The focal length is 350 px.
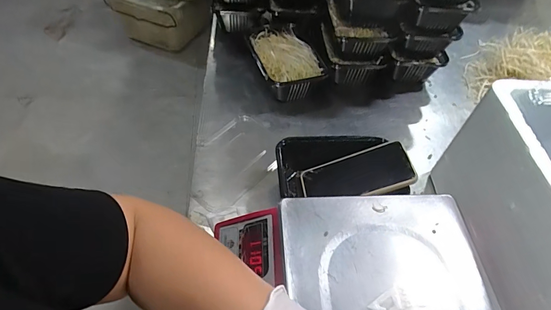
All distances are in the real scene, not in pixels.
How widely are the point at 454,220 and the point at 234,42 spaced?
22.48 inches

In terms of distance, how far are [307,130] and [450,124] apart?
27.0 centimetres

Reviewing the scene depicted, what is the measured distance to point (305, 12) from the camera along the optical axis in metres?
0.721

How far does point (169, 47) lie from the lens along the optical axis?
6.236 ft

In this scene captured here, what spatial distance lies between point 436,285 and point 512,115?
0.211 meters

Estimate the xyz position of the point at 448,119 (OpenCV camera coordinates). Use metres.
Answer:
(0.328, -0.068, 0.662)

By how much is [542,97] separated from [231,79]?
504 mm

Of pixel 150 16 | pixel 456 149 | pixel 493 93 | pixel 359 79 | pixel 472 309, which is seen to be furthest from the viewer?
pixel 150 16

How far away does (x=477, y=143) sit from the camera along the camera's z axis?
45.5cm

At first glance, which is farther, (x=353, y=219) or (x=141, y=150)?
(x=141, y=150)

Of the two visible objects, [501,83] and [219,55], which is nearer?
[501,83]

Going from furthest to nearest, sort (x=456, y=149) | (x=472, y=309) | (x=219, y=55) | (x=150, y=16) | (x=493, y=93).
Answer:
(x=150, y=16)
(x=219, y=55)
(x=456, y=149)
(x=493, y=93)
(x=472, y=309)

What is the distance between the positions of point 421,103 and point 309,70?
0.765 feet

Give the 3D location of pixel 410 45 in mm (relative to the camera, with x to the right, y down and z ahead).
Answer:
(249, -201, 646)

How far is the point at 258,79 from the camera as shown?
27.59 inches

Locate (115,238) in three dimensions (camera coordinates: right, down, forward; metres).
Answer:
(-0.135, 0.071, 0.295)

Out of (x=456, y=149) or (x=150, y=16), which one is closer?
(x=456, y=149)

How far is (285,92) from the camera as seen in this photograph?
62.5cm

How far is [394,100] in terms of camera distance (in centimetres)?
69.4

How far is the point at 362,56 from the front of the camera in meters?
0.641

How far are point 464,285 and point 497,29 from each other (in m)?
0.747

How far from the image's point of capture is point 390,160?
50.6 cm

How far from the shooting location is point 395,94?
70.5 centimetres
